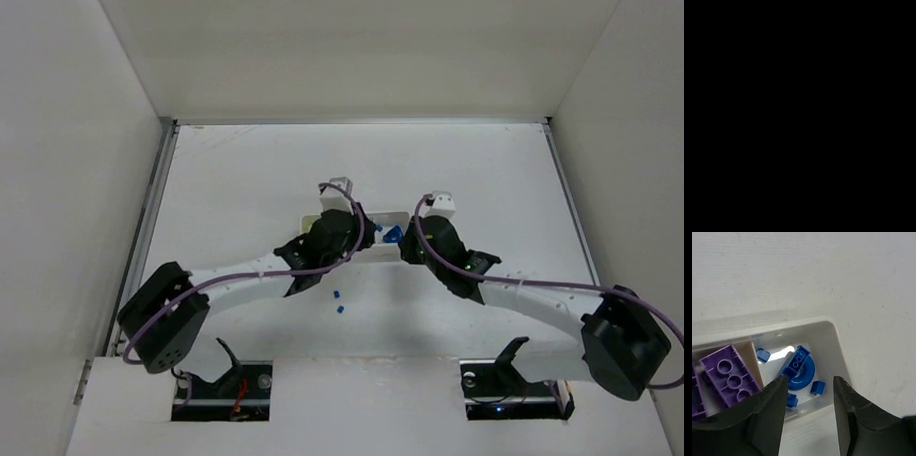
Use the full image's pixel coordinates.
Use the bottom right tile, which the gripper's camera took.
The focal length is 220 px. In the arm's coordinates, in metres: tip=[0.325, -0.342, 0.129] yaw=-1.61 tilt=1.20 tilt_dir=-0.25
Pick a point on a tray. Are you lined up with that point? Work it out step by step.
Tray: pixel (838, 354)
Spot straight below the gripper: (769, 394)
Error right in the picture ~ 0.061 m
Error up in the picture ~ 0.041 m
Picture right, in the arm's axes = (cos(yaw), sin(yaw)) = (cos(-1.61), sin(-1.61)) = (-0.039, -0.999)
Picture up, in the arm's axes = (-sin(yaw), cos(yaw)) = (0.999, -0.039)
Move = error right * picture right + error up * picture up = 0.061 * (-0.039, -0.999) + 0.041 * (0.999, -0.039) = (0.039, -0.063) m
New position = tip + move = (0.325, -0.342) + (0.039, -0.063) = (0.364, -0.405) m
Distance to move = sqrt(0.039**2 + (-0.063)**2) = 0.074 m
Lined up (within 0.02 m)? 0.074 >= 0.02, so no
